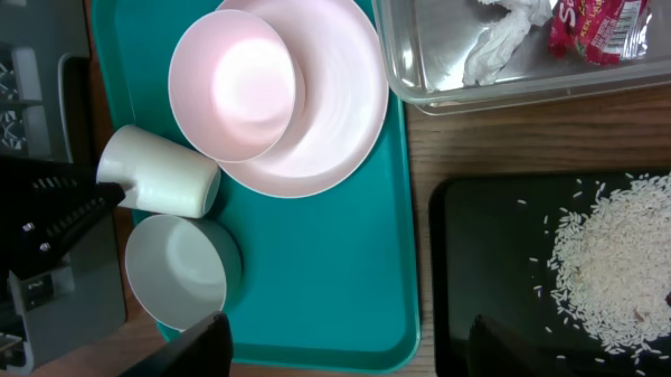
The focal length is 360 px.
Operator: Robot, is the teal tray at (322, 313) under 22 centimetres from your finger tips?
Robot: Nope
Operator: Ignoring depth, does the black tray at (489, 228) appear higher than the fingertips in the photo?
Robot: Yep
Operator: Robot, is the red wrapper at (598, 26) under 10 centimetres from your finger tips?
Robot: Nope
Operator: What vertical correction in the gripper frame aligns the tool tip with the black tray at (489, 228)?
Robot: Down: 7.8 centimetres
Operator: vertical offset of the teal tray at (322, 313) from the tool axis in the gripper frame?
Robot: Down: 18.6 centimetres
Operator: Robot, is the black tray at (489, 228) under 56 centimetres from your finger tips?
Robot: Yep
